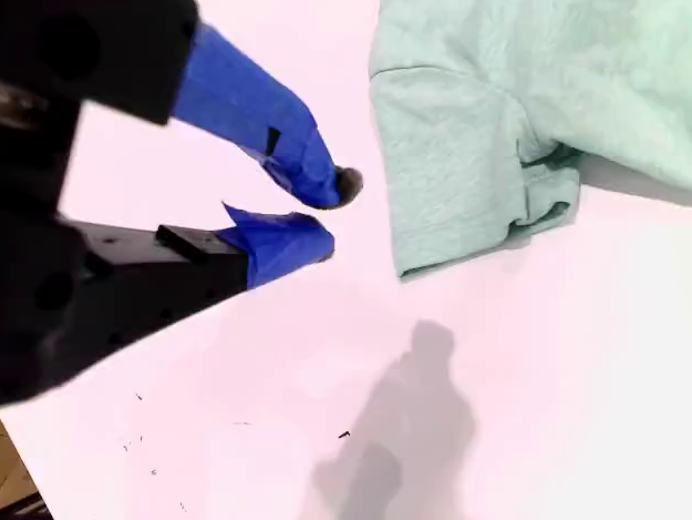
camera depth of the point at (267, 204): 9.2 in
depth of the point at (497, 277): 5.9 in
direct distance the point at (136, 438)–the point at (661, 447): 9.1 in
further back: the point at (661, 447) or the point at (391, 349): the point at (391, 349)
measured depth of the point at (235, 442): 8.1 in
